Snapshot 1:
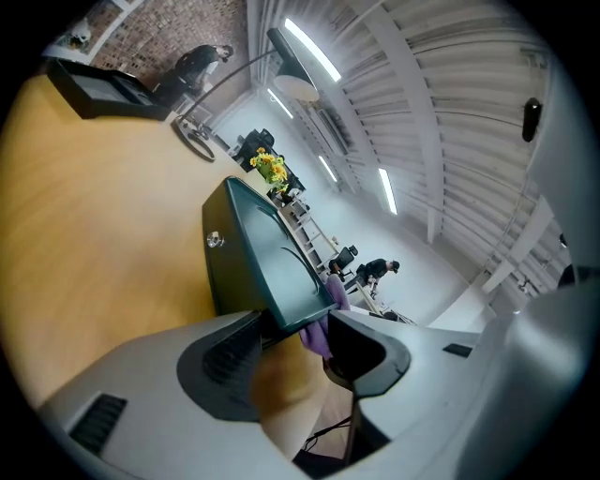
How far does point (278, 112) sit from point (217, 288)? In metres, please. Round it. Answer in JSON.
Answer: {"result_m": 5.4}
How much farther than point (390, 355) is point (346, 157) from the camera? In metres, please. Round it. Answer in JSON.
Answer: {"result_m": 4.1}
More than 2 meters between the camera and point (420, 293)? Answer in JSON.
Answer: {"result": true}
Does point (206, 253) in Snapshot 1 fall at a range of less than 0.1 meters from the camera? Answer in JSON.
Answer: {"result": false}
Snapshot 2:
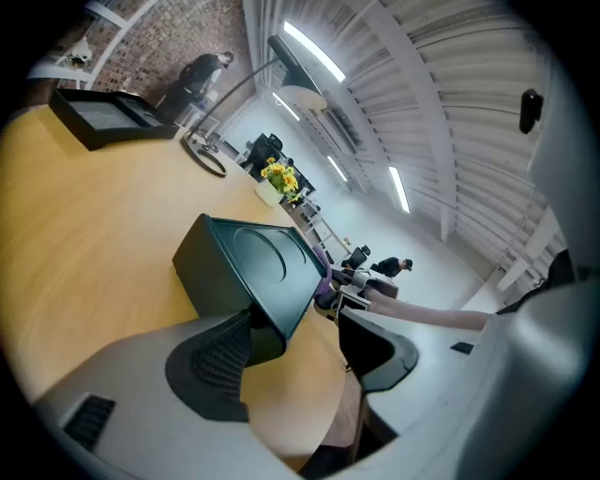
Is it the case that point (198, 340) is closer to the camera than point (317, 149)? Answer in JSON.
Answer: {"result": true}
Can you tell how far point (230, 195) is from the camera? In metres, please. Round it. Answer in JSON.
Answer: {"result_m": 0.4}
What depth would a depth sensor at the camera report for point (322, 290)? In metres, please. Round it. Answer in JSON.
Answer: {"result_m": 0.3}
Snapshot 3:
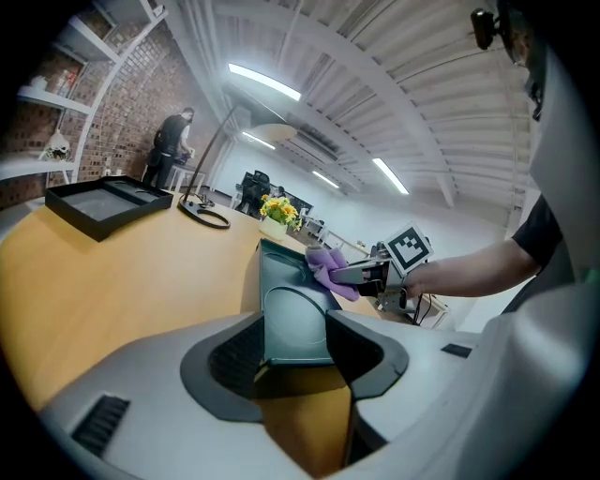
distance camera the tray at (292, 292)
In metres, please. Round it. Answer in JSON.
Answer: {"result_m": 0.2}
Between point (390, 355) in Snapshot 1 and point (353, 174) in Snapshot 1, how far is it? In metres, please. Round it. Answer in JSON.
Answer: {"result_m": 5.4}
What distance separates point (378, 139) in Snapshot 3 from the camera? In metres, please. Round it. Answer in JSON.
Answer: {"result_m": 2.4}
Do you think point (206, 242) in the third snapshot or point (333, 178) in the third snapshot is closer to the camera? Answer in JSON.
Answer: {"result": "point (206, 242) in the third snapshot"}
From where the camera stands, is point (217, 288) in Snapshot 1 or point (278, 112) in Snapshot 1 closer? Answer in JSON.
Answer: {"result": "point (217, 288) in Snapshot 1"}
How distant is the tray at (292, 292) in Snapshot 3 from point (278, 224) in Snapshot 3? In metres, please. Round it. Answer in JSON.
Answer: {"result_m": 0.5}
